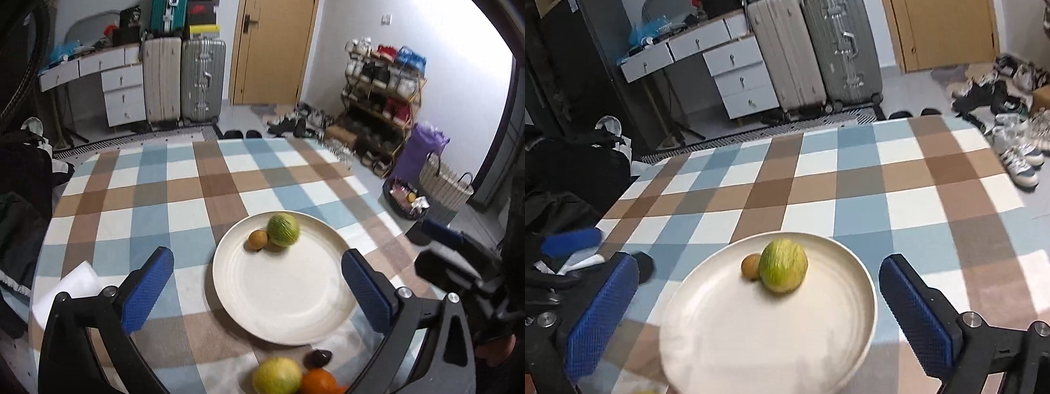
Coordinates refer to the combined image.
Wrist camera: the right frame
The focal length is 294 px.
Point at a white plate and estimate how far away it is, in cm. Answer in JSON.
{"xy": [741, 371], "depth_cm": 21.1}
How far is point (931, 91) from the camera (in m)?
1.58
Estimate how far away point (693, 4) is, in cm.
178.7
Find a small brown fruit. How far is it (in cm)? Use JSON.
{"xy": [751, 266], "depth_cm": 28.5}
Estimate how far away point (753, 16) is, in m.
1.51
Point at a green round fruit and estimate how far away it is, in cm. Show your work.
Position in the image: (783, 266)
Opposite edges: (759, 260), (806, 274)
Span in the image = sqrt((806 - 759)^2 + (274 - 260)^2) = 49 px
Physical span ≈ 4.5 cm
Distance = focal length * physical span / span in the image = 294 * 4.5 / 49 = 27.0 cm
